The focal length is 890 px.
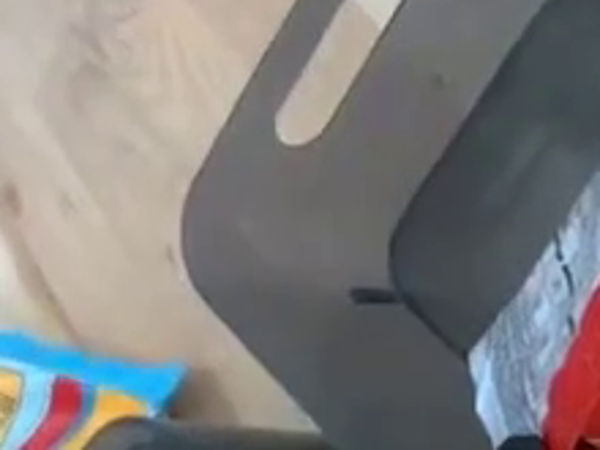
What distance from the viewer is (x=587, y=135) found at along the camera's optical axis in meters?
0.26

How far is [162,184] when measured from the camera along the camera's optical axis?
0.38 meters

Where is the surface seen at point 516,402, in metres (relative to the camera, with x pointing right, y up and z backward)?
(0.028, -0.023, -0.111)

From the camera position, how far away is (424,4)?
0.815ft

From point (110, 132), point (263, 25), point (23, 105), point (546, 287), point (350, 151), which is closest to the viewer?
point (546, 287)

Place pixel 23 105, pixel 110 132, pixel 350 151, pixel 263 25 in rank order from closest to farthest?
pixel 350 151, pixel 263 25, pixel 110 132, pixel 23 105

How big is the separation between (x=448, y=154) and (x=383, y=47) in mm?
53

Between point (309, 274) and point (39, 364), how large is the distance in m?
0.16

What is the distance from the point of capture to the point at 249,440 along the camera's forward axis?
292mm

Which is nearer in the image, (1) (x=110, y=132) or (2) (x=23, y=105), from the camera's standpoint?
(1) (x=110, y=132)

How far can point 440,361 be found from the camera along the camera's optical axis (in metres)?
0.28

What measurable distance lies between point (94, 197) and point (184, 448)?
0.17 m

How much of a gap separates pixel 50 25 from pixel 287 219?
22.7 centimetres

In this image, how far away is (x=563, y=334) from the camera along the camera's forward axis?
0.336 feet

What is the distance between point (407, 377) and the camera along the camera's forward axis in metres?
0.29

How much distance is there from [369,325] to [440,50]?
0.10 meters

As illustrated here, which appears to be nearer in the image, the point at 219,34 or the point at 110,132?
the point at 219,34

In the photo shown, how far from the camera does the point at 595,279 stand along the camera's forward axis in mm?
99

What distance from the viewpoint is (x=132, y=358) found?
0.38 m

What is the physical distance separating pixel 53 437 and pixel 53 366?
30 mm

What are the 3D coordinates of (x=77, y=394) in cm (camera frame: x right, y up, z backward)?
(-8.6, -6.8, -36.4)

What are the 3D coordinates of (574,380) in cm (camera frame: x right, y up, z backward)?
(3.0, -1.7, -9.3)
